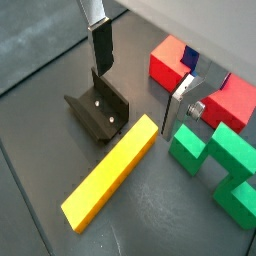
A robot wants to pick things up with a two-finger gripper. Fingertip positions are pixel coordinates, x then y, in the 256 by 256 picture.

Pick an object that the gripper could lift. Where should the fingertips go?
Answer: [[102, 153], [131, 189]]

